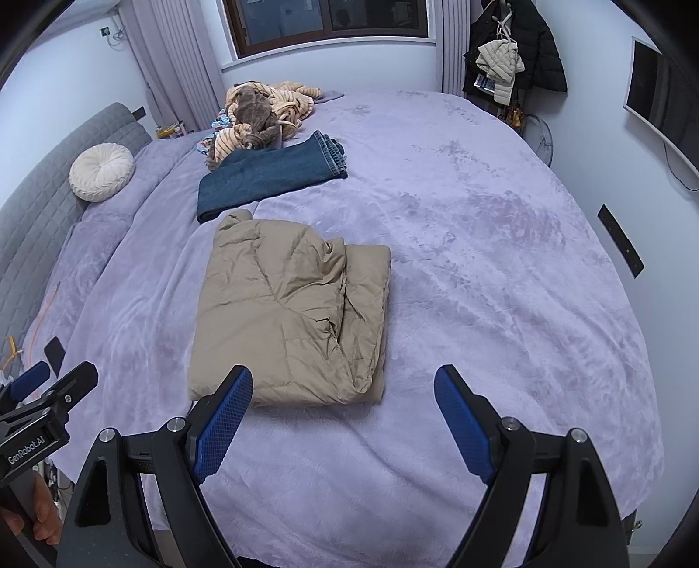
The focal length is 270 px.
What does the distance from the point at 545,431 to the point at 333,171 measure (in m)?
0.737

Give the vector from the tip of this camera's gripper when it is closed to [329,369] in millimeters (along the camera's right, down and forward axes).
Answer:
(-15, 46, 176)

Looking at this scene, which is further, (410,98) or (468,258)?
(410,98)

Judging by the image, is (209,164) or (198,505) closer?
(198,505)

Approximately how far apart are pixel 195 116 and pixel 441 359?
7.646ft

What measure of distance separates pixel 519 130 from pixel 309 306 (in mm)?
1902

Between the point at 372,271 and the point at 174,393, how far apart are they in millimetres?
408

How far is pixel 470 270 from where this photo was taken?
0.460 meters

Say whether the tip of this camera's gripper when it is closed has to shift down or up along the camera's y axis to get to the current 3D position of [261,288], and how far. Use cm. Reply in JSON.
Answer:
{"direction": "up", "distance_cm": 5.0}

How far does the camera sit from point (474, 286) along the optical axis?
442 mm

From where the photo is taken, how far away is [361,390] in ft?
0.917

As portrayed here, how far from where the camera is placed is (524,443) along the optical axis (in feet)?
0.203

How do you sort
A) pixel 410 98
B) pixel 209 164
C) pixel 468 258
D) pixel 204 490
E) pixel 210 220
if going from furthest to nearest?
pixel 410 98 → pixel 209 164 → pixel 210 220 → pixel 468 258 → pixel 204 490

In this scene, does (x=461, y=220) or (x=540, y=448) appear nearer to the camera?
(x=540, y=448)

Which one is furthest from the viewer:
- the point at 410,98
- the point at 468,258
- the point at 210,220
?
the point at 410,98

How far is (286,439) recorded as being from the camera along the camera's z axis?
0.345 m

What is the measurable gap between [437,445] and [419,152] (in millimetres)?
788

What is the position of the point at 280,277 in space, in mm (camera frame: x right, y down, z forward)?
(-86, -30, 372)

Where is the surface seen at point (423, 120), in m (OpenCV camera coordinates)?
(0.329, -0.710, 0.870)

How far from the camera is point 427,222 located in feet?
1.757

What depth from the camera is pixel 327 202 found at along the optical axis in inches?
24.48

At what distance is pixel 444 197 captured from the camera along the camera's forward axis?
0.575m

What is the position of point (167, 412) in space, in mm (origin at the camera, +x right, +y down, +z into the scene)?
(-314, 205, 379)

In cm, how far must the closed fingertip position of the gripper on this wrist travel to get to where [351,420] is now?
25.6

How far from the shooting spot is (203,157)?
870 mm

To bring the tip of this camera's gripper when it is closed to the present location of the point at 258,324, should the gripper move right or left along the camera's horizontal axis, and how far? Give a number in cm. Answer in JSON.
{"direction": "left", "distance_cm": 10.8}

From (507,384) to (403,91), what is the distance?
1471 millimetres
